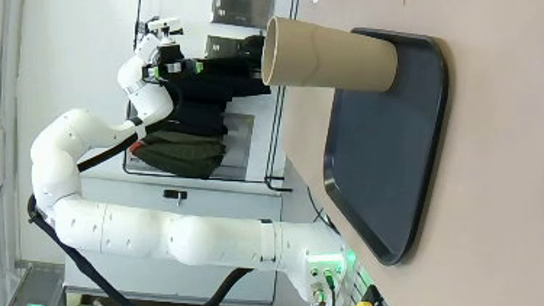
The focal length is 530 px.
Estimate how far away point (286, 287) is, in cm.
434.5
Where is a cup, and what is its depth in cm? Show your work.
Position in the image: (306, 54)
Endpoints: (328, 85), (331, 29)
Size in the image = sqrt((331 - 328)**2 + (85 - 29)**2) = 56 px
Physical size ~ 6.9 cm
Depth = focal length * physical size / size in the image = 530 * 6.9 / 56 = 65.3 cm
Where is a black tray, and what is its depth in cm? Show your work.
Position in the image: (380, 147)
Endpoints: (364, 241), (402, 34)
Size in the image = sqrt((402 - 364)**2 + (241 - 34)**2) = 210 px
Physical size ~ 26.6 cm
Depth = focal length * physical size / size in the image = 530 * 26.6 / 210 = 67.1 cm
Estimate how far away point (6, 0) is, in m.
3.686
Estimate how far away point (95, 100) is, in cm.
429.3
